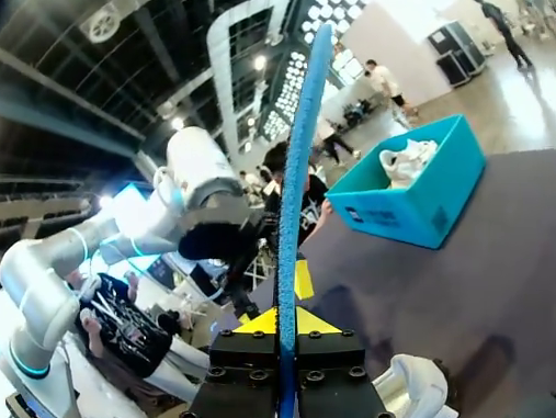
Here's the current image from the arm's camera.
Operator: Please report the distance between the lens and the insole seen at column 295, row 173. Report lengths in cm.
Robot: 8
Operator: Give me the depth of point column 411, row 137. Report lengths in cm.
Robot: 57
Operator: Give me the range from the camera to point column 466, row 106. Report lengths in cm.
Robot: 256
Operator: Checking: how far is point column 196, row 322 from my camera right now (cm)?
Robot: 377
Operator: Can you tell me whether point column 365, row 212 or point column 257, row 149 is closer to the camera?
Robot: point column 365, row 212
Operator: When you look at this photo, can you tell me which of the two, point column 170, row 309 or point column 267, row 36, is positioned farther away from the camera that took it?
Robot: point column 267, row 36
